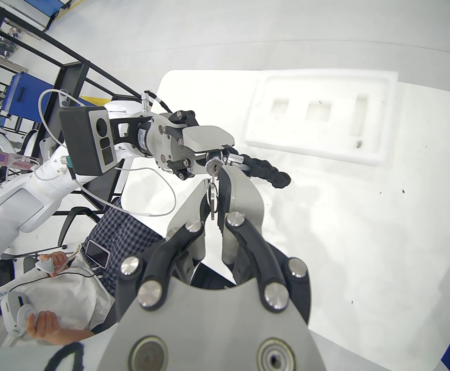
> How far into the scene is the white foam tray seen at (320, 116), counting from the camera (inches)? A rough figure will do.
15 inches
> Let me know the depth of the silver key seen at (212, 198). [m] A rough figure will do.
0.11 meters
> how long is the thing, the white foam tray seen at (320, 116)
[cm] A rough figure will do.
33 centimeters
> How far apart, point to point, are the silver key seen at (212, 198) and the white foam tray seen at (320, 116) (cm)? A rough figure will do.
41 centimeters
